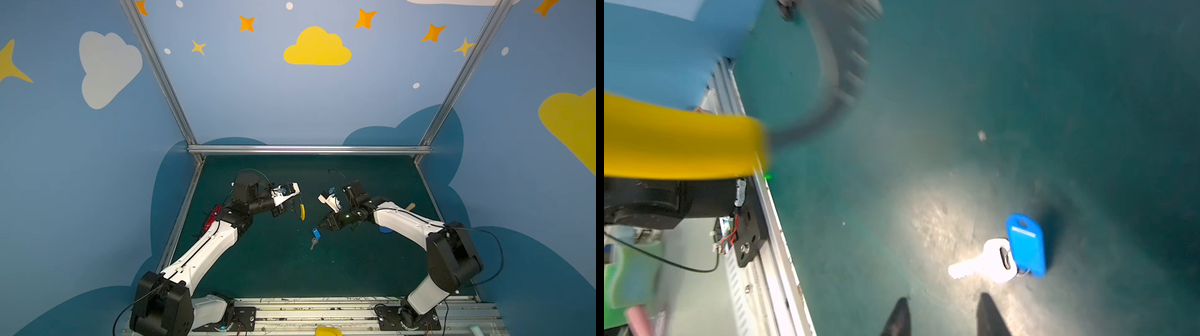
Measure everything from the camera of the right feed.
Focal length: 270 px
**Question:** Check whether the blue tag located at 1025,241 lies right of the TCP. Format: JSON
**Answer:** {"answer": true}

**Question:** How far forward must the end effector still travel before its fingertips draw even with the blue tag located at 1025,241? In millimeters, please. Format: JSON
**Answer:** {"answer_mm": 60}

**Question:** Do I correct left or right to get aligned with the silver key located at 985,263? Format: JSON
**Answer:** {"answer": "right"}

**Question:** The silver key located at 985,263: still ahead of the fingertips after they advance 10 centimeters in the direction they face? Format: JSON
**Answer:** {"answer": false}

